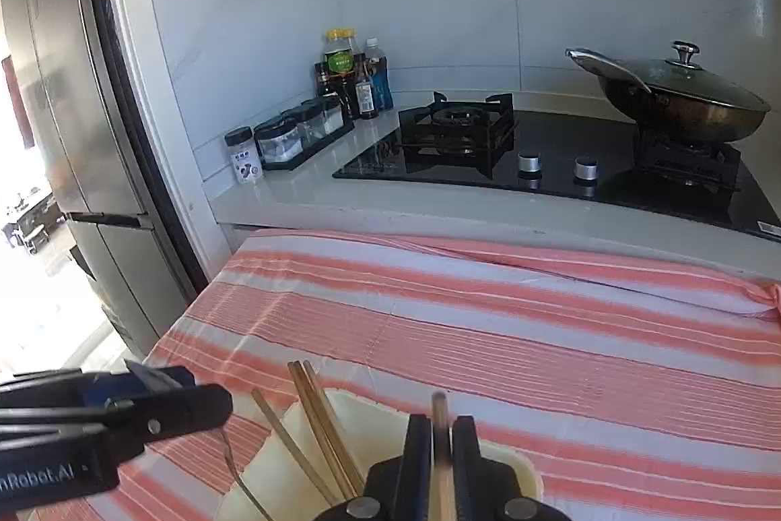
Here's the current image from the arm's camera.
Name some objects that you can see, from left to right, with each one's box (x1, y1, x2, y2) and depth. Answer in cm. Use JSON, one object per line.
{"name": "spice jar", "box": [224, 127, 262, 184], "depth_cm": 67.7}
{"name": "spice jar", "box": [253, 114, 303, 164], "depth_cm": 71.7}
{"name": "spice jar", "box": [300, 98, 328, 143], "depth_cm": 78.6}
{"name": "spice jar", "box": [320, 93, 345, 134], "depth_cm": 85.0}
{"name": "sauce bottle", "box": [355, 58, 379, 119], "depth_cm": 94.2}

